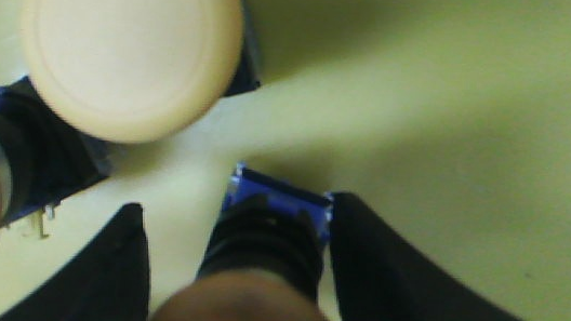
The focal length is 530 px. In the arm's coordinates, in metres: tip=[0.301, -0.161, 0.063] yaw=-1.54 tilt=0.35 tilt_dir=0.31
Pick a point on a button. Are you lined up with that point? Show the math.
Button: pixel (248, 318)
Going straight down, the gripper lands at: (247, 240)
Offset right in the image ≈ 0.004 m
Offset up in the image ≈ 0.000 m
Image right, in the arm's axes = (cos(yaw), sin(yaw)) = (cos(-1.54), sin(-1.54)) = (0.031, -1.000)
Image up, in the arm's axes = (-sin(yaw), cos(yaw)) = (1.000, 0.031)
Move = offset right × image right + offset up × image up = 0.004 × (0.031, -1.000) + 0.000 × (1.000, 0.031) = (0.000, -0.004) m
New position = tip + move = (0.301, -0.161) + (0.000, -0.004) = (0.301, -0.165) m
Length of the move = √(0.000² + (-0.004)²) = 0.004 m
Lined up (within 0.02 m)? 0.004 < 0.02, so yes
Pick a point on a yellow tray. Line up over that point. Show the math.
Yellow tray: pixel (432, 10)
Going straight down, the gripper lands at: (247, 240)
Offset right in the image ≈ 0.052 m
Offset up in the image ≈ 0.054 m
Image right, in the arm's axes = (cos(yaw), sin(yaw)) = (cos(-1.54), sin(-1.54)) = (0.031, -1.000)
Image up, in the arm's axes = (-sin(yaw), cos(yaw)) = (1.000, 0.031)
Move = offset right × image right + offset up × image up = 0.052 × (0.031, -1.000) + 0.054 × (1.000, 0.031) = (0.056, -0.050) m
New position = tip + move = (0.301, -0.161) + (0.056, -0.050) = (0.357, -0.211) m
Length of the move = √(0.056² + (-0.050)²) = 0.075 m
Lined up to begin with (within 0.02 m)? 0.075 ≥ 0.02, so no
